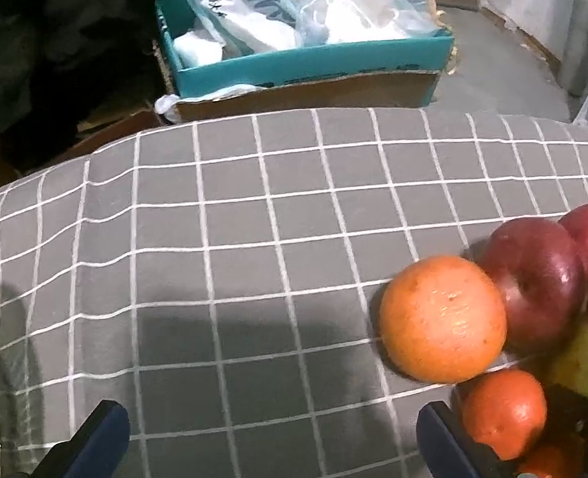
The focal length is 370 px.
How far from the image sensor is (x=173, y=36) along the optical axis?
0.46m

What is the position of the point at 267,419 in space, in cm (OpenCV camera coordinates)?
(-1.2, 8.3, 15.7)

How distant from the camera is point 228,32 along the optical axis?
40.2 cm

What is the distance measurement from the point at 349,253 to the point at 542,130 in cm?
22.5

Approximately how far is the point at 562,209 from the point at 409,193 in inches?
5.66

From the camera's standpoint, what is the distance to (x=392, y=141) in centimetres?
24.7

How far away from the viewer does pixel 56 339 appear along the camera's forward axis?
0.533ft

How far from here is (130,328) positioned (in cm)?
16.6

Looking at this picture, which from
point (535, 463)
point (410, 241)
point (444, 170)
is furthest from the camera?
point (444, 170)

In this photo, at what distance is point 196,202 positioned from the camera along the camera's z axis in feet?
0.71

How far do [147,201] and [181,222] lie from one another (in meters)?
0.03

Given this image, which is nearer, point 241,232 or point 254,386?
point 254,386

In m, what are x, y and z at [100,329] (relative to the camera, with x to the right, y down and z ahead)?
(-0.097, 0.043, 0.165)

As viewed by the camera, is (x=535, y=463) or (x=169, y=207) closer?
(x=535, y=463)

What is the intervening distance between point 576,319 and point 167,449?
0.21m

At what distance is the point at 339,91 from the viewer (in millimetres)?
420

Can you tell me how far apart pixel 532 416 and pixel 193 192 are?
221mm

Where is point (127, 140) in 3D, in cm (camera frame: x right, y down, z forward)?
(-11.3, -7.2, 23.5)

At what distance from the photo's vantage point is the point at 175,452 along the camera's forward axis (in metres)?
0.14

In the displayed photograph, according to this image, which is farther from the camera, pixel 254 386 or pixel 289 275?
pixel 289 275

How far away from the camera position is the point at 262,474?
142 mm

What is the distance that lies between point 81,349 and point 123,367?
2.6 cm

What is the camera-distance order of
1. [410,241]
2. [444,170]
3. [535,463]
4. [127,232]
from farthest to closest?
[444,170], [410,241], [127,232], [535,463]
